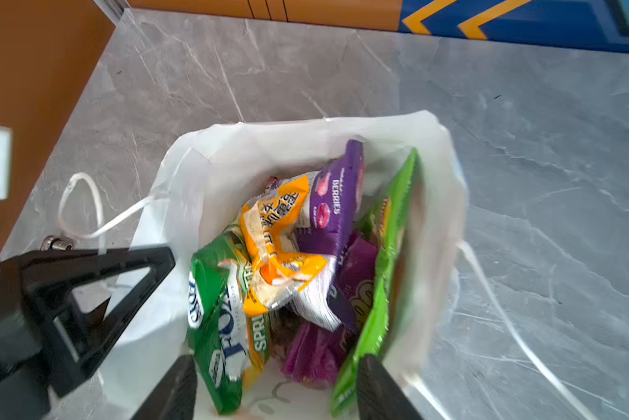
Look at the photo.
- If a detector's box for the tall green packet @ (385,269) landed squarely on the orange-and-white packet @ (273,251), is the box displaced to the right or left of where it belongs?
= left
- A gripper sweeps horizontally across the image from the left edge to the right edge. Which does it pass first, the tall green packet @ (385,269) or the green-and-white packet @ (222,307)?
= the green-and-white packet
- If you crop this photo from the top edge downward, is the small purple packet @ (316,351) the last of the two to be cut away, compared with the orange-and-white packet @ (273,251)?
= yes
